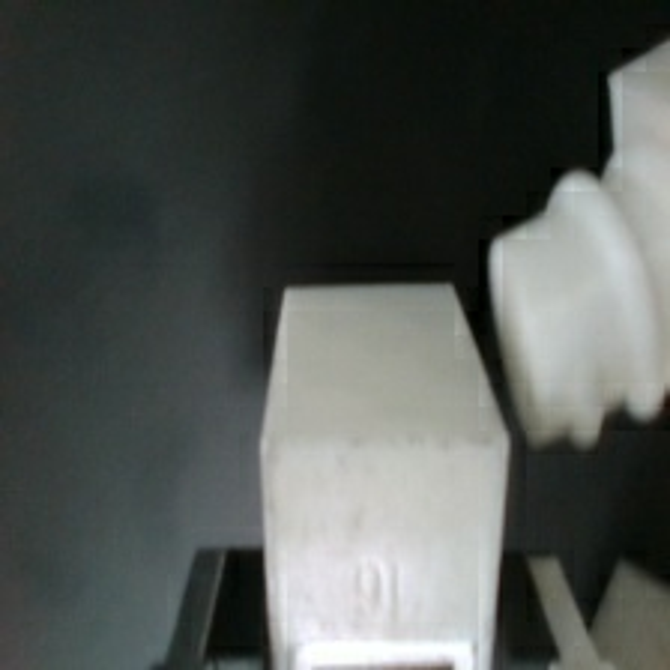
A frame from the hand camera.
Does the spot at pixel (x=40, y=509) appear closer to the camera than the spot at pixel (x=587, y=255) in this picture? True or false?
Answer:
False
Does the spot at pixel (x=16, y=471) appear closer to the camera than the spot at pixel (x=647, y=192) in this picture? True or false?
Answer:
False
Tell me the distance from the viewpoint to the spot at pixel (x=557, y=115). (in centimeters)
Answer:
8.7
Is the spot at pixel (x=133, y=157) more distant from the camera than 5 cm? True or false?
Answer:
True
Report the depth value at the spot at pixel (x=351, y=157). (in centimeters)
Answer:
8.8
